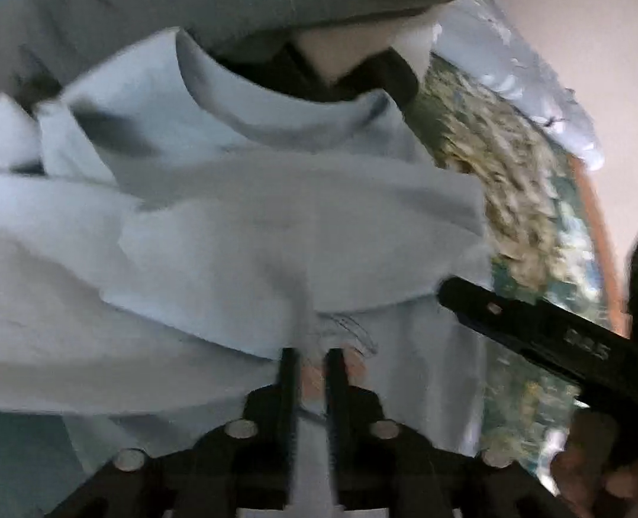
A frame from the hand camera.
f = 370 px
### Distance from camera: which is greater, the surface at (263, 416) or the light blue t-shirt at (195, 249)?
The light blue t-shirt at (195, 249).

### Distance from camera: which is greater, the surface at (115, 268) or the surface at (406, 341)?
The surface at (406, 341).

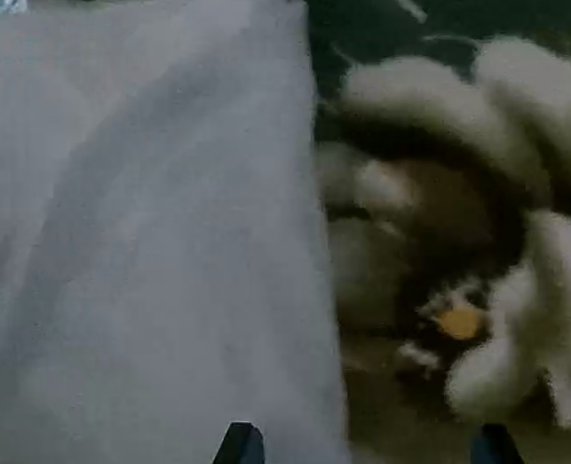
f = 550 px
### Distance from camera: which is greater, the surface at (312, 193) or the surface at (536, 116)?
The surface at (312, 193).

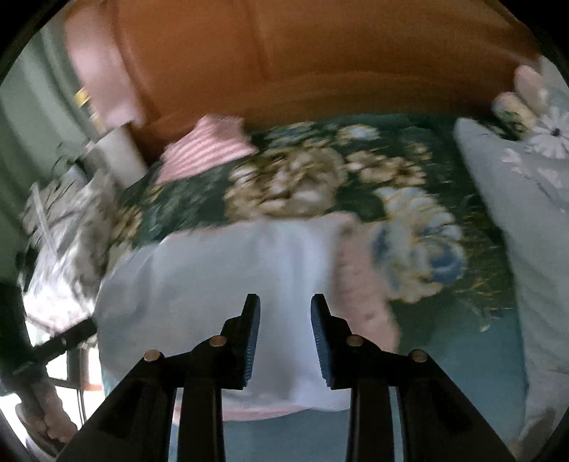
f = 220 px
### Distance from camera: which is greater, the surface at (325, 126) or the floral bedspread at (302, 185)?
The surface at (325, 126).

